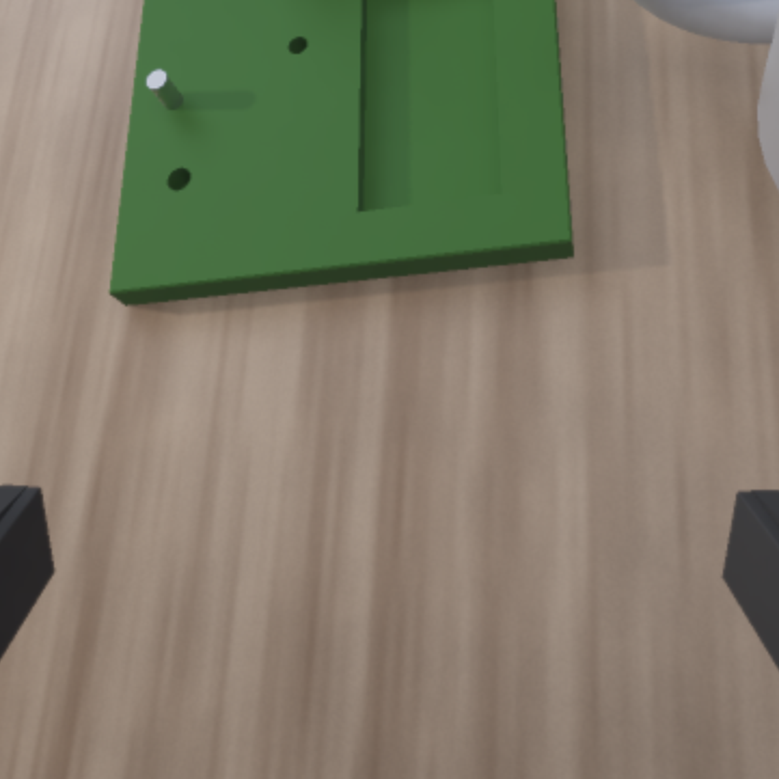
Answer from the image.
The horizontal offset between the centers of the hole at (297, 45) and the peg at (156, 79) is 4 centimetres.
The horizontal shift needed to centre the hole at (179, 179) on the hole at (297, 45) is 5 centimetres.
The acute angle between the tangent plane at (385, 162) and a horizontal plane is 0 degrees.
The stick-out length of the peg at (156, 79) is 1 centimetre.
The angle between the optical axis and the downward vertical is 23 degrees.
